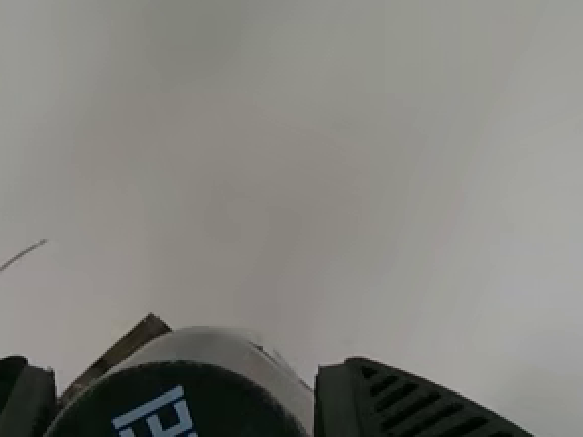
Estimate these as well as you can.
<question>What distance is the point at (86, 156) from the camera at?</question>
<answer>34.2 centimeters.</answer>
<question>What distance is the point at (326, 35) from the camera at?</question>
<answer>38.0 centimeters.</answer>
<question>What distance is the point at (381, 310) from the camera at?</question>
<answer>31.9 centimeters.</answer>
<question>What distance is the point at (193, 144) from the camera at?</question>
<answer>34.8 centimeters.</answer>
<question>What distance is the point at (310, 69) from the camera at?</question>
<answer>37.0 centimeters.</answer>
